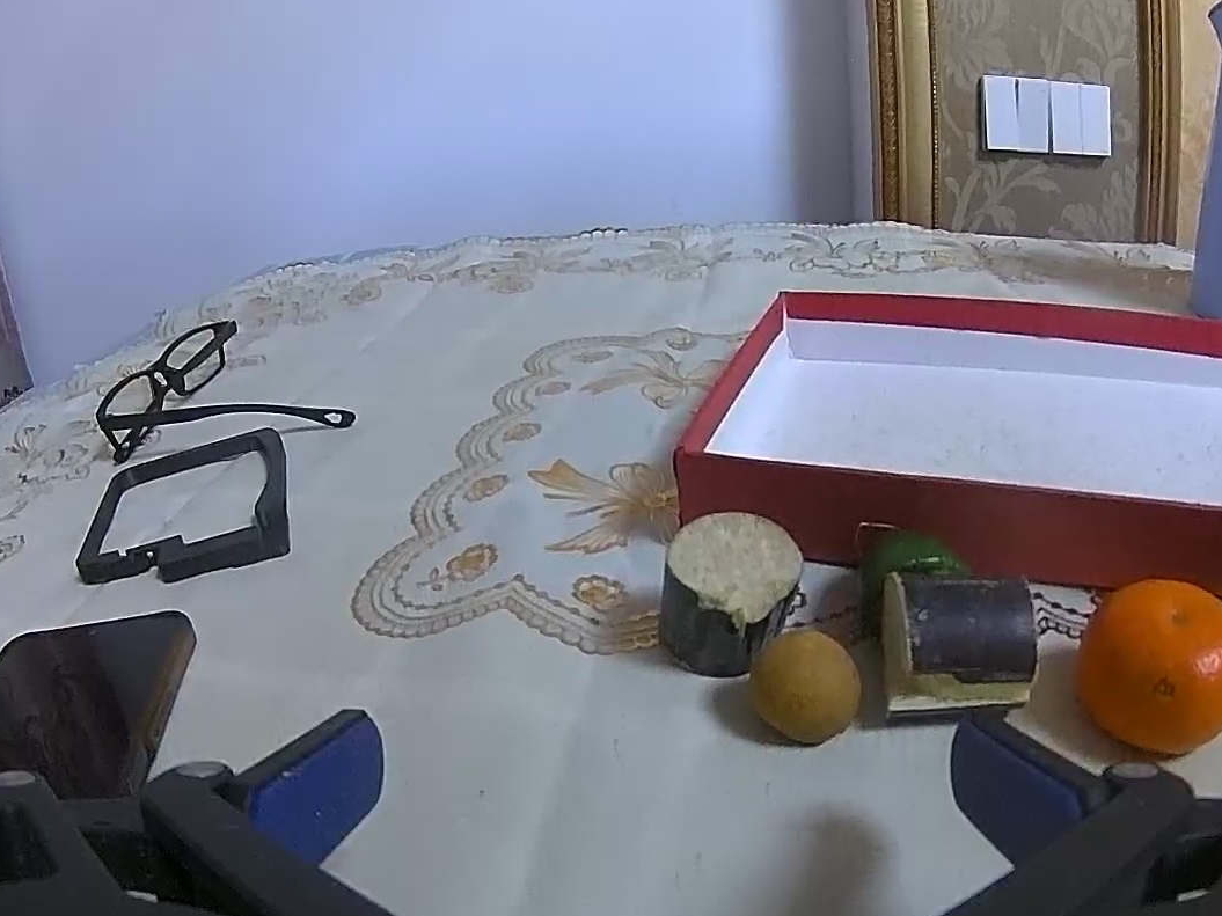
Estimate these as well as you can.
> If the small yellow-brown fruit at pixel column 805, row 682 were pulled directly toward the phone, would it move to the right or left in the image?
Left
> Suppose the small yellow-brown fruit at pixel column 805, row 682 stays put and the phone is blown away from it. Would the phone drift to the right in the photo?
No
> To push the shallow red box at pixel column 1069, row 447 out of the shot without it ever being centred, should the camera turn right or left?
Left
